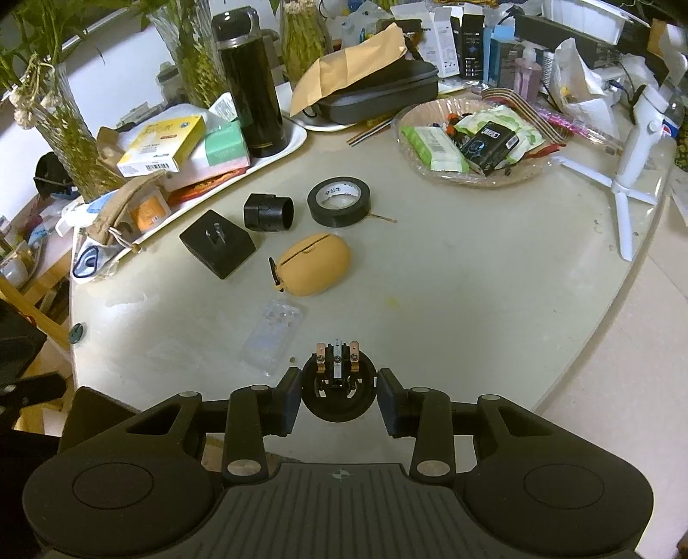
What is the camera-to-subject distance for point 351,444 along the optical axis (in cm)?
23.0

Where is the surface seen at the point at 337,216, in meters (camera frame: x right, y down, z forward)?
(-0.003, -0.088, 0.339)

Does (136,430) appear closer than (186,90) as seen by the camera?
Yes

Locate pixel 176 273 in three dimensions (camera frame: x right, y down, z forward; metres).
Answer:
(-0.197, -0.030, 0.352)

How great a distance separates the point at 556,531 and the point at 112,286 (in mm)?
480

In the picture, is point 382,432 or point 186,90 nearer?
point 382,432

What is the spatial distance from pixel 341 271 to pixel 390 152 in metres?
0.239

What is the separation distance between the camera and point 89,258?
326 millimetres

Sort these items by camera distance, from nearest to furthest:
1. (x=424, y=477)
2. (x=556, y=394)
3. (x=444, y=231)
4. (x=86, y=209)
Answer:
(x=424, y=477), (x=556, y=394), (x=444, y=231), (x=86, y=209)

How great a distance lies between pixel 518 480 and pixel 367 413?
20.2cm

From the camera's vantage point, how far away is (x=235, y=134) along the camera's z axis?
0.404 m

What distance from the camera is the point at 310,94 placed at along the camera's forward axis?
397 millimetres

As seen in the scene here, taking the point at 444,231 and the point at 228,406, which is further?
the point at 444,231

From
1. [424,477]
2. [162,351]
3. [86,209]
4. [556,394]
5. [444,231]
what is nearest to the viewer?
[424,477]

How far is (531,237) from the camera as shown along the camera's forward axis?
1.019 ft

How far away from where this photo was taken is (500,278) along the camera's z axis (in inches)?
11.39

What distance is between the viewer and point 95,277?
1.159 ft

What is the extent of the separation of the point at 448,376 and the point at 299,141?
0.384 meters

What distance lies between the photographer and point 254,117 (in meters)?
0.399

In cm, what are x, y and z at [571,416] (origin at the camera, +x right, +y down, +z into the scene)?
(19.9, 10.2, 21.2)

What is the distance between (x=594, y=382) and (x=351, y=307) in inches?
9.70

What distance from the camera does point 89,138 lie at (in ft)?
1.230

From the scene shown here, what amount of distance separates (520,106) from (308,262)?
43.7cm
